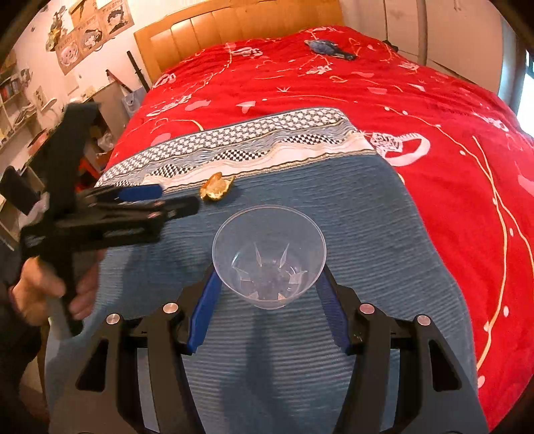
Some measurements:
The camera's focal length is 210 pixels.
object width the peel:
38 mm
